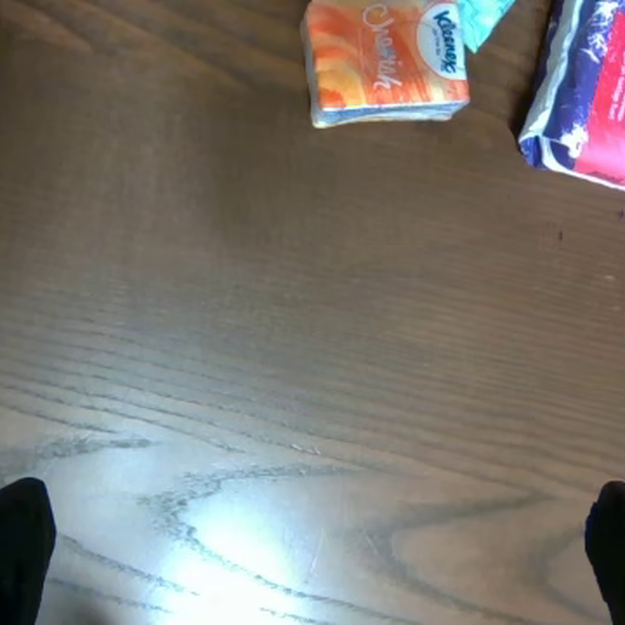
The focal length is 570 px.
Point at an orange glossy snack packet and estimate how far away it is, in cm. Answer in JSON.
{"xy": [384, 46], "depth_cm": 25.6}
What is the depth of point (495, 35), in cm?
29.2
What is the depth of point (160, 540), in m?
0.29
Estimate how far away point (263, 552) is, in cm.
30.1
